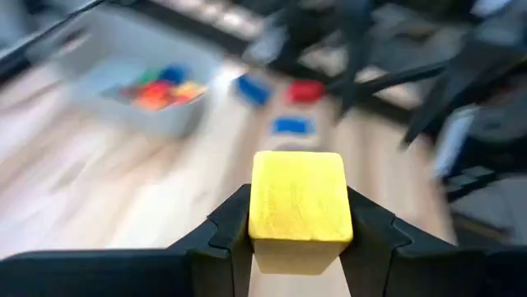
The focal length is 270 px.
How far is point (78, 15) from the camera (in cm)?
41.7
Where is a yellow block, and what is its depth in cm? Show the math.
Position in the image: (300, 231)
Edges: (249, 212), (349, 212)
Apparent size = 349 - 249 = 100 px
Physical size: about 3.0 cm
Distance from the camera = focal length * physical size / apparent size = 270 * 3.0 / 100 = 8.1 cm
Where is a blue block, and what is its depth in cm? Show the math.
Position in the image: (255, 91)
Edges: (236, 82), (268, 98)
Apparent size = sqrt((268 - 236)^2 + (98 - 82)^2) = 36 px
Physical size: about 6.7 cm
Distance from the camera = focal length * physical size / apparent size = 270 * 6.7 / 36 = 50.2 cm
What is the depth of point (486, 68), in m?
0.158
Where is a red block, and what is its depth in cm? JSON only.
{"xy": [306, 91], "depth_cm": 52.9}
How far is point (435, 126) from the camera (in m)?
0.601
